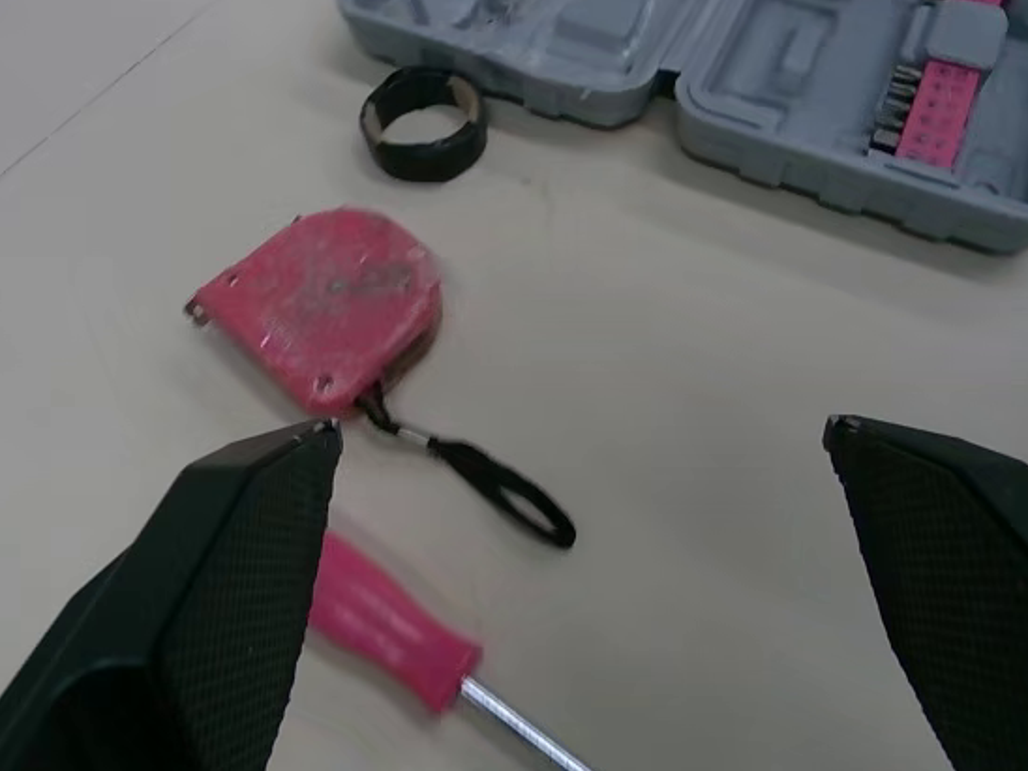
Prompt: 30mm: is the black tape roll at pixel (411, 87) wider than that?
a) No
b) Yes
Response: b)

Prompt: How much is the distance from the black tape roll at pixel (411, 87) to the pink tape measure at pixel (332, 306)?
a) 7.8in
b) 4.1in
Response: b)

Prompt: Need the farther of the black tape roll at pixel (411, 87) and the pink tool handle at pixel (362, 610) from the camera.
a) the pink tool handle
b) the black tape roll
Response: b)

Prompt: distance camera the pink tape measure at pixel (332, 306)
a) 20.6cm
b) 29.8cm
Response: a)

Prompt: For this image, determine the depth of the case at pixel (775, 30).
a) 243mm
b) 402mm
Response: a)

